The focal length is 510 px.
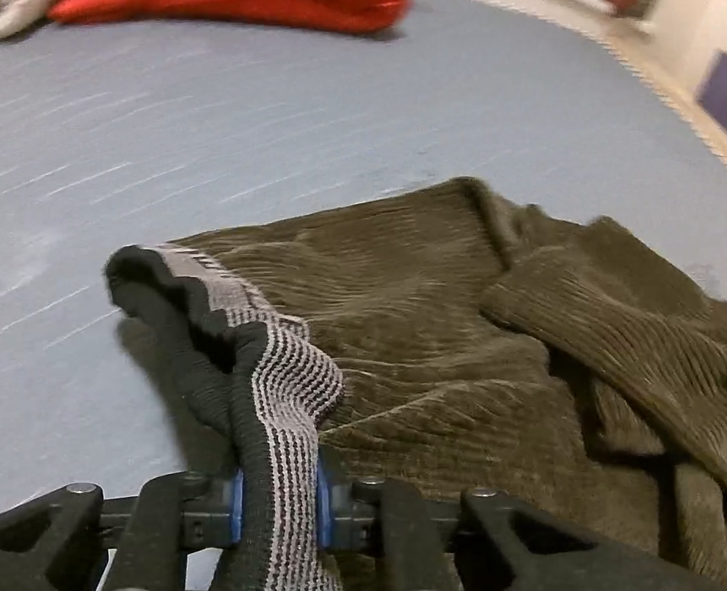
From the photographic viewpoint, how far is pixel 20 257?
0.323 metres

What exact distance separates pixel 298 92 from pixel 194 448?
0.461m

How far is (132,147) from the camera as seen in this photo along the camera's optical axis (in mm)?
441

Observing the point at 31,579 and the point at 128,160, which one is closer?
the point at 31,579

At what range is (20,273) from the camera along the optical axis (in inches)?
12.30

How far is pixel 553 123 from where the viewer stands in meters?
0.734

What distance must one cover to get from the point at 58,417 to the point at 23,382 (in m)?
0.037

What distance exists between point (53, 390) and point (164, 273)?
0.146m

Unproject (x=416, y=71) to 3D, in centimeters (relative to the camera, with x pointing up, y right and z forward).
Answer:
(34.2, 9.0, 72.5)

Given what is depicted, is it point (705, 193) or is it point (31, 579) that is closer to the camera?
point (31, 579)

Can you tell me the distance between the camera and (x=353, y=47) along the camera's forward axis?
735 millimetres

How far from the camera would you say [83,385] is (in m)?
0.273

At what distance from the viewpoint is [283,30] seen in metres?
0.733

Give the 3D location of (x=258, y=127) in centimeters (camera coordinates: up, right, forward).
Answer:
(17.8, -10.6, 50.7)

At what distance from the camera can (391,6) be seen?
0.736m

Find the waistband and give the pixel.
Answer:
(290, 381)

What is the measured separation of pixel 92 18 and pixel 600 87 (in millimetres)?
1010

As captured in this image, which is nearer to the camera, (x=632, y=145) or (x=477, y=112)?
(x=477, y=112)
